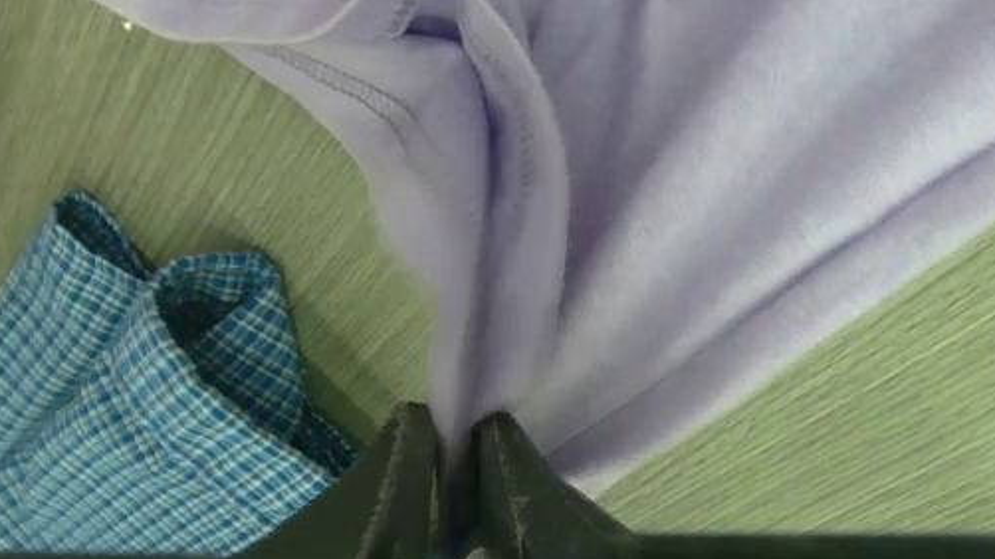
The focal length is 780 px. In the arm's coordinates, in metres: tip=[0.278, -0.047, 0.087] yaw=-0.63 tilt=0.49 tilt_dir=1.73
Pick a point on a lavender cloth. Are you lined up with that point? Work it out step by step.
Lavender cloth: pixel (670, 98)
Spot straight below the gripper: (454, 414)
Offset right in the image ~ 0.026 m
Offset up in the image ~ 0.049 m
Image right, in the arm's axes = (cos(yaw), sin(yaw)) = (cos(-0.63), sin(-0.63)) = (0.808, -0.589)
Image up, in the arm's axes = (-sin(yaw), cos(yaw)) = (0.589, 0.808)
Move = offset right * image right + offset up * image up = 0.026 * (0.808, -0.589) + 0.049 * (0.589, 0.808) = (0.050, 0.024) m
New position = tip + move = (0.278, -0.047) + (0.050, 0.024) = (0.328, -0.023) m
Length of the move = sqrt(0.050**2 + 0.024**2) = 0.055 m
Lined up (within 0.02 m)? 0.055 >= 0.02, so no
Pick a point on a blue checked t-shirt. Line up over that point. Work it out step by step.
Blue checked t-shirt: pixel (123, 409)
Spot straight below the gripper: (454, 414)
Offset right in the image ~ -0.131 m
Offset up in the image ~ -0.062 m
Image right, in the arm's axes = (cos(yaw), sin(yaw)) = (cos(-0.63), sin(-0.63)) = (0.808, -0.589)
Image up, in the arm's axes = (-sin(yaw), cos(yaw)) = (0.589, 0.808)
Move = offset right * image right + offset up * image up = -0.131 * (0.808, -0.589) + (-0.062) * (0.589, 0.808) = (-0.142, 0.027) m
New position = tip + move = (0.278, -0.047) + (-0.142, 0.027) = (0.136, -0.020) m
Length of the move = sqrt((-0.142)**2 + 0.027**2) = 0.145 m
Lined up before moving (within 0.02 m)? 0.145 >= 0.02, so no
